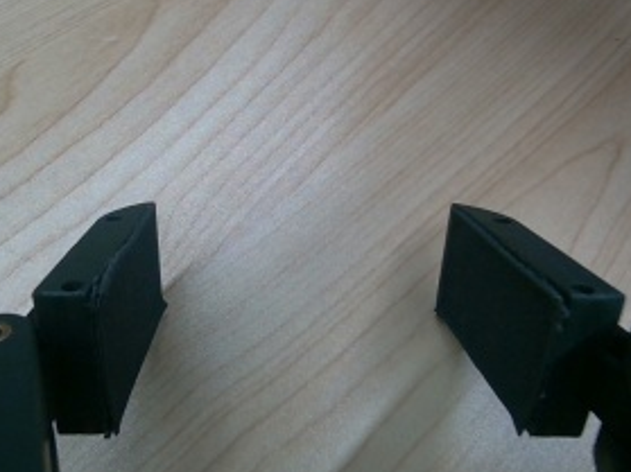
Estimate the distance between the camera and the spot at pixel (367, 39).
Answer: 14.7 cm.
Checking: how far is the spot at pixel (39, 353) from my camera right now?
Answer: 6.5 cm.
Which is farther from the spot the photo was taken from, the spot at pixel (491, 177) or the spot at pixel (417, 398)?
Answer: The spot at pixel (491, 177).
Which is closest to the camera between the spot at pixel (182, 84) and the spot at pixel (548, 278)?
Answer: The spot at pixel (548, 278).
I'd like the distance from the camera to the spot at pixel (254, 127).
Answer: 12.8 cm.
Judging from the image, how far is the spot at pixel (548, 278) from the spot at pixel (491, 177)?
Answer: 5.9 cm.
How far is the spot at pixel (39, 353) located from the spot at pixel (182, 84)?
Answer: 9.0 cm.
